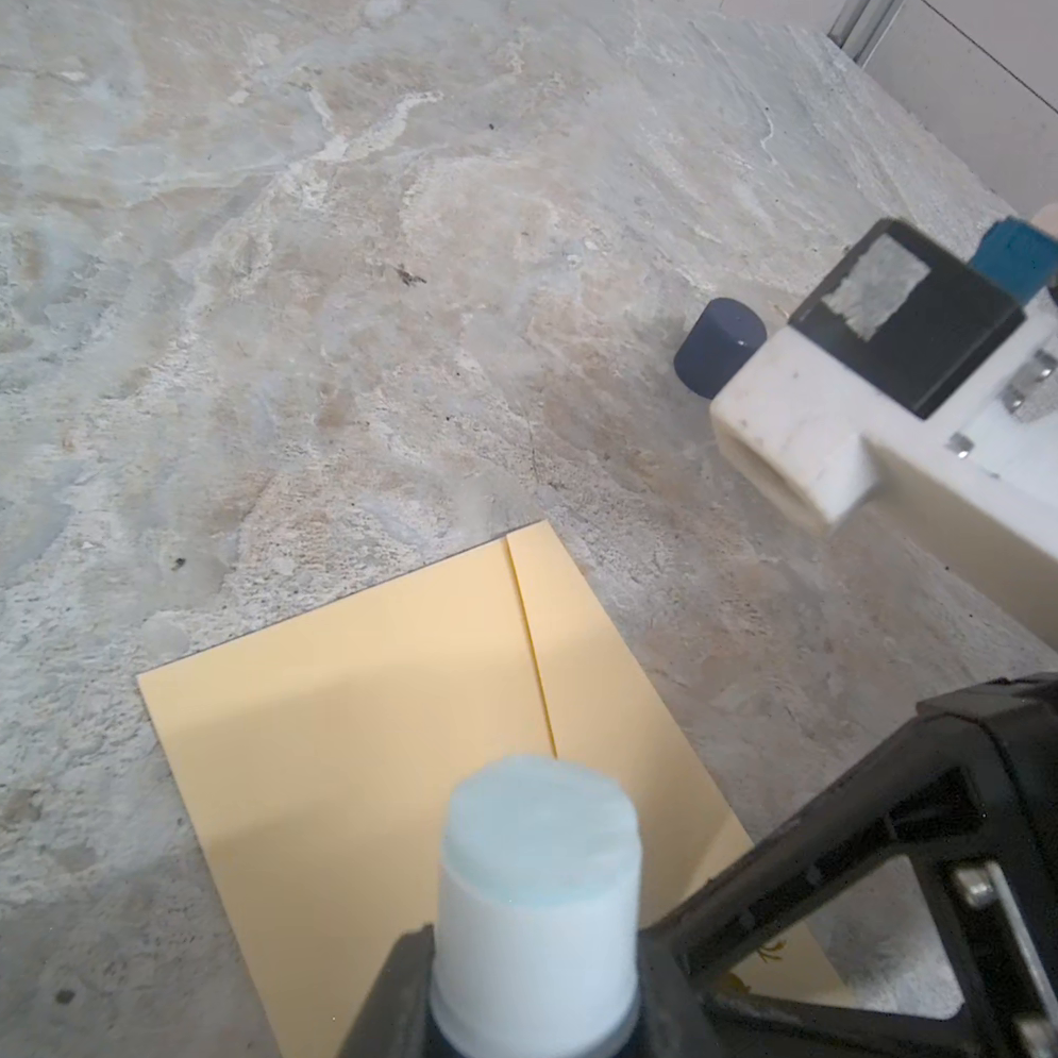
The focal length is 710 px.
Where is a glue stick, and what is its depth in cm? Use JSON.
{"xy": [541, 854], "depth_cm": 7.5}
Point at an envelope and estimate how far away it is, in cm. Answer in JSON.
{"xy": [321, 725], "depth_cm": 15.5}
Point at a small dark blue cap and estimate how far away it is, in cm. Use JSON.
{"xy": [704, 357], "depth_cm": 26.0}
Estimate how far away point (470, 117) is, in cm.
32.3
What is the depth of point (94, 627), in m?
0.15
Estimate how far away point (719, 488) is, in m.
0.24
